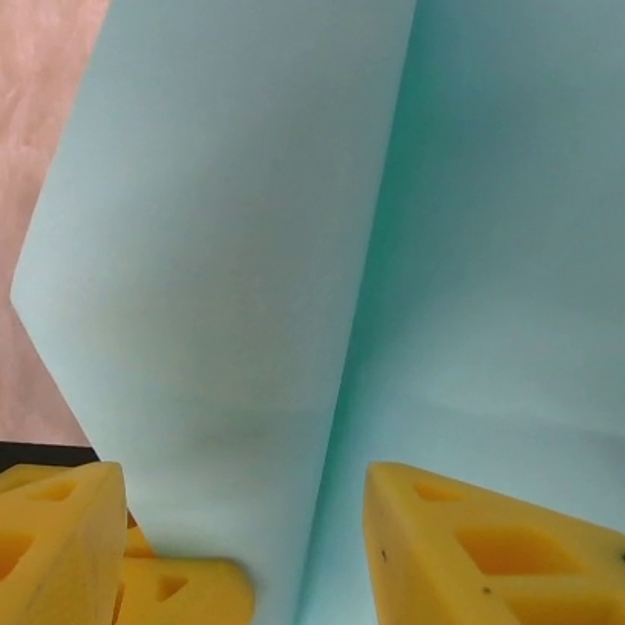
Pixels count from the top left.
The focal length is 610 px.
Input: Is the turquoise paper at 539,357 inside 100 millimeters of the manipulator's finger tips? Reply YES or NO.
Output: YES
